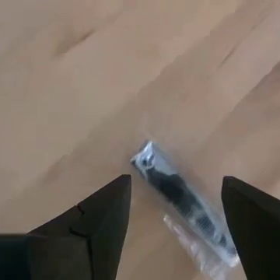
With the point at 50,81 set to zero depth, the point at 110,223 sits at -2.8 inches.
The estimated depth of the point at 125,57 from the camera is 6.0 inches.
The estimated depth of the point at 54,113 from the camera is 5.7 inches.
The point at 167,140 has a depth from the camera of 5.7 inches.
